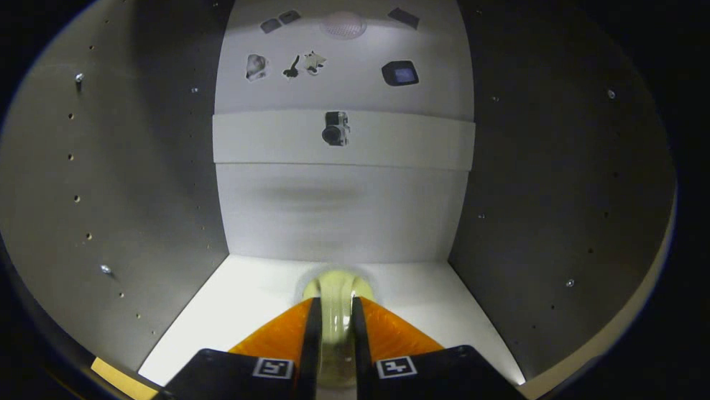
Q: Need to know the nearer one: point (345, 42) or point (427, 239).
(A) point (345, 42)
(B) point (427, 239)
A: (A) point (345, 42)
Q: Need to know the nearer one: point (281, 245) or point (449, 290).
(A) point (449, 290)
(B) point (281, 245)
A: (A) point (449, 290)
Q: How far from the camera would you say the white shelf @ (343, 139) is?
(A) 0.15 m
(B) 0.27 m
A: (B) 0.27 m
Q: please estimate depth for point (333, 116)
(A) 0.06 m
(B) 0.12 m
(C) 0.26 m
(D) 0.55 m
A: (C) 0.26 m
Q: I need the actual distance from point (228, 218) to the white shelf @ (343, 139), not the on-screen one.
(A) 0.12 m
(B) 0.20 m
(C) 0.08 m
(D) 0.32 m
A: (B) 0.20 m
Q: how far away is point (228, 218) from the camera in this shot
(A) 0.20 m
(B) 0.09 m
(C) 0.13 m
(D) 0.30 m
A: (D) 0.30 m
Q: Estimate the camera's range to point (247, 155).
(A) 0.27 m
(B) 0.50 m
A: (A) 0.27 m
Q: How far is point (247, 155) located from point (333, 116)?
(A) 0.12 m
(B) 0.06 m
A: (A) 0.12 m
